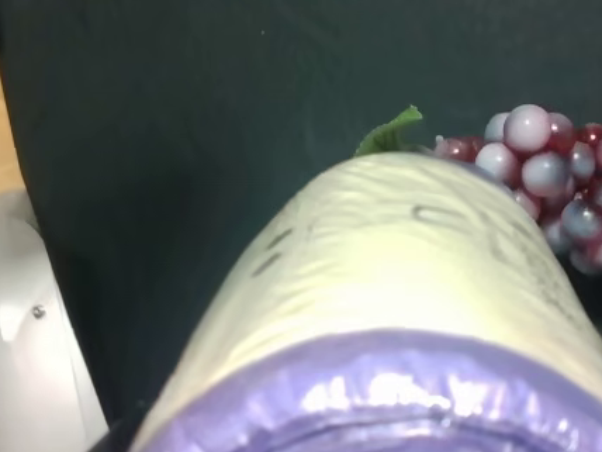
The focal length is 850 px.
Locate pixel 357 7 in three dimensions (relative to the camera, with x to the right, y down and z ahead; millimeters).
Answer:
(28, -107, 419)

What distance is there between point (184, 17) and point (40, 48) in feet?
0.254

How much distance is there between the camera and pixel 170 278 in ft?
1.379

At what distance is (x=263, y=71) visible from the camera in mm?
424

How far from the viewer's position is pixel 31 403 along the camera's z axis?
1.992 feet

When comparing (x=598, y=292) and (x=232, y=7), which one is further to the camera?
(x=232, y=7)

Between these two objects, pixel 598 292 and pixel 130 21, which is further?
pixel 130 21

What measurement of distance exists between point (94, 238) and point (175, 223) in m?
0.041

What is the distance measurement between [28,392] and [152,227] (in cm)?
24.3

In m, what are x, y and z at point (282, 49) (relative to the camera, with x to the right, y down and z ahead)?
(-0.009, -0.087, 0.424)

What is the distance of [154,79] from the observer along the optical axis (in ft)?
1.429

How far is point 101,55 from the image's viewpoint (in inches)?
17.46

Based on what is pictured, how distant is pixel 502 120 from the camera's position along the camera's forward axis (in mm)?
334

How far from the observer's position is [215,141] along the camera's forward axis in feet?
1.392

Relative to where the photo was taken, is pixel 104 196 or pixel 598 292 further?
pixel 104 196

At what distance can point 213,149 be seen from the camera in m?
0.424

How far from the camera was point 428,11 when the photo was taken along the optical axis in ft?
1.352

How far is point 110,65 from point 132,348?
14.2 centimetres

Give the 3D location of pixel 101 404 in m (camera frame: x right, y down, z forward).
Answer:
(-0.097, 0.087, 0.431)

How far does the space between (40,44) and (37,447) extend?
0.289 meters
